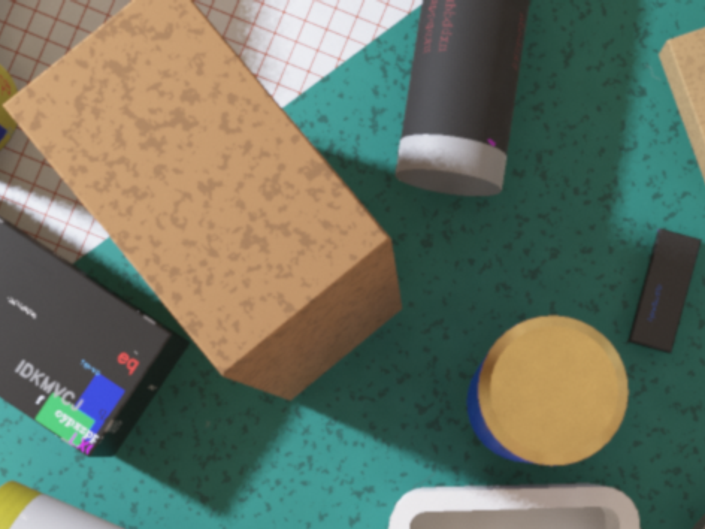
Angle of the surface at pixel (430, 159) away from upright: 69°
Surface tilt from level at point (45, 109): 0°
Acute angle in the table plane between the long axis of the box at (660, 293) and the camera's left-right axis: 74°
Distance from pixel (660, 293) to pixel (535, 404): 6.1 in
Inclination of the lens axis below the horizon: 81°
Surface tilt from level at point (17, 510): 51°
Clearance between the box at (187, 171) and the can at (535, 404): 1.7 in
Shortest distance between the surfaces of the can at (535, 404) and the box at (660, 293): 1.1 in
